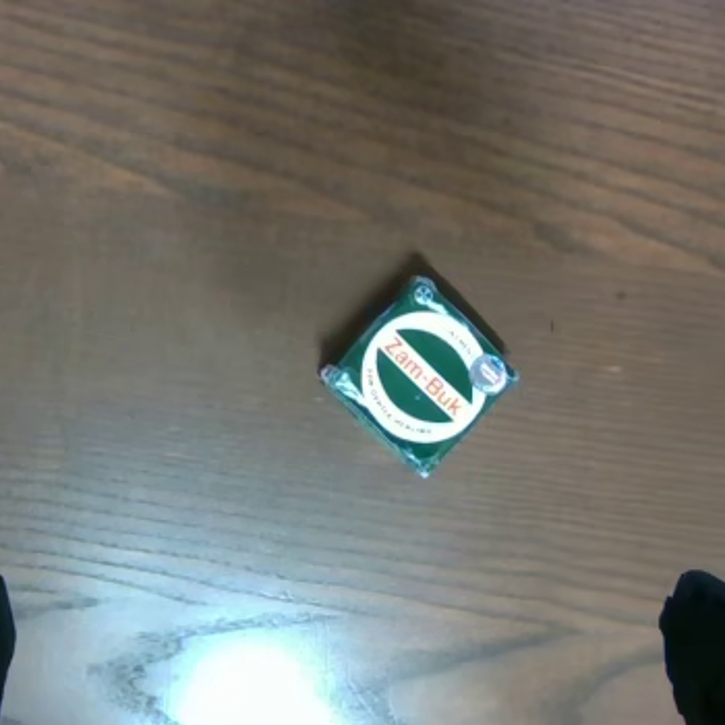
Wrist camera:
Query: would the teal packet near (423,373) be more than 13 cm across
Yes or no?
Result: no
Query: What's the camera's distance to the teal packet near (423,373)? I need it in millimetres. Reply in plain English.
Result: The teal packet near (423,373) is at a depth of 290 mm.
